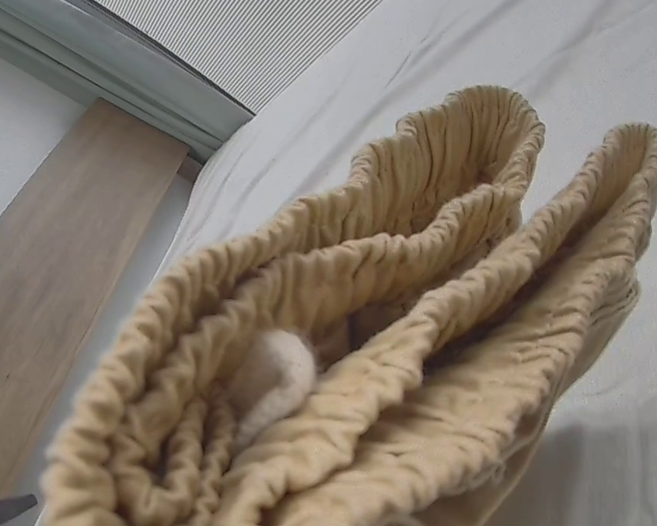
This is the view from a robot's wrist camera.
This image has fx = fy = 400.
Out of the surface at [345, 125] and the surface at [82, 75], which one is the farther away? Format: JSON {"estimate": "surface at [82, 75]"}
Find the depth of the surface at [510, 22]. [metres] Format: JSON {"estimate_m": 0.448}
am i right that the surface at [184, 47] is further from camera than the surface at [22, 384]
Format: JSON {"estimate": true}
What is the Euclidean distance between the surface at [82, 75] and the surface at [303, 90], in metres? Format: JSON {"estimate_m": 0.772}
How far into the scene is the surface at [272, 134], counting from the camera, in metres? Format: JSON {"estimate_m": 0.961}
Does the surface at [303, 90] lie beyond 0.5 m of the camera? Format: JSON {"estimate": true}
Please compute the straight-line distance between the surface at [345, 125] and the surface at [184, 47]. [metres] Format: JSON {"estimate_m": 0.858}
